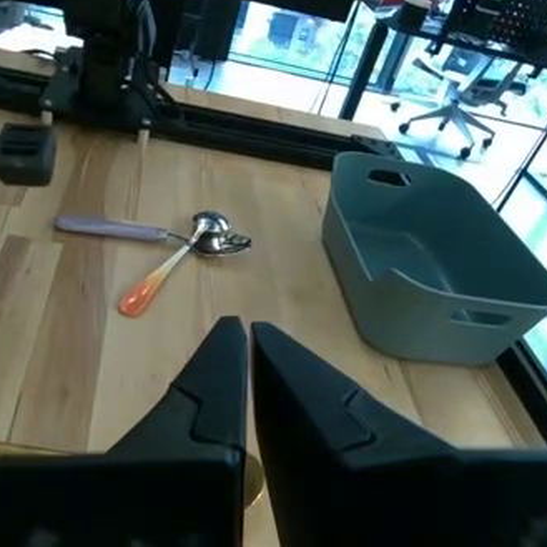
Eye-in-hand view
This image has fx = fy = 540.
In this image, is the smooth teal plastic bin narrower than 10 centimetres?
nope
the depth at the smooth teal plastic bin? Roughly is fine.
55 centimetres
